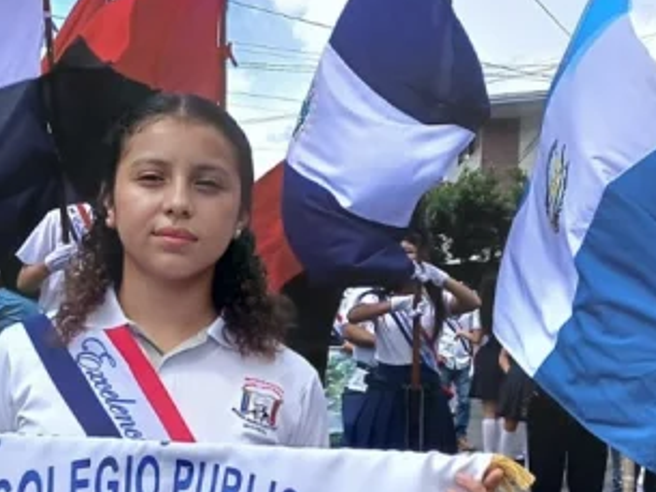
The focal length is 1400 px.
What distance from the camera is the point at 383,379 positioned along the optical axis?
7312mm

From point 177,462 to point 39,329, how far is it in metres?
0.38

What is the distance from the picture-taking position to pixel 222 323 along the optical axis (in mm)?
2429

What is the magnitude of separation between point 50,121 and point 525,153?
3424 centimetres

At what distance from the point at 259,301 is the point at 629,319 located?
283cm

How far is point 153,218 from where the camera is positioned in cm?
236

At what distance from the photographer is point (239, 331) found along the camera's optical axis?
7.94 ft

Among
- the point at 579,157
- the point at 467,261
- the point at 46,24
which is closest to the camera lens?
the point at 579,157

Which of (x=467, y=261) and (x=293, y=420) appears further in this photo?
(x=467, y=261)

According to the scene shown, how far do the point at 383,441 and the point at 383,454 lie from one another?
5002 millimetres

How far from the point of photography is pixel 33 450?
7.19 feet

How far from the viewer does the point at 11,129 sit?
5825 millimetres

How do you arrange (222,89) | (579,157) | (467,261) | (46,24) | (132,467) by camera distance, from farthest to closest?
(467,261) > (222,89) > (46,24) > (579,157) > (132,467)

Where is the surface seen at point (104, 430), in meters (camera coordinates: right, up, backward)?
(-0.36, -0.30, -2.32)

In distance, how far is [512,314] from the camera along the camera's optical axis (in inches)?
213

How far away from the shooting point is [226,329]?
242 centimetres

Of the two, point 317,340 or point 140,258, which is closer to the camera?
point 140,258

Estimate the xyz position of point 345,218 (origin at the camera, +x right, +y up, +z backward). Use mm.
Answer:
(74, 115, -5866)

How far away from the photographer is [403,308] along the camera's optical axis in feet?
23.5

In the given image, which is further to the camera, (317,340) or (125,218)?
(317,340)

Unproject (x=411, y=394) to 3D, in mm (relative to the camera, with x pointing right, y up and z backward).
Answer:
(431, -764, -7185)

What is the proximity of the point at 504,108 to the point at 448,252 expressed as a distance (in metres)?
5.40

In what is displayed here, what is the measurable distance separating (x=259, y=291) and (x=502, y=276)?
3.24 meters
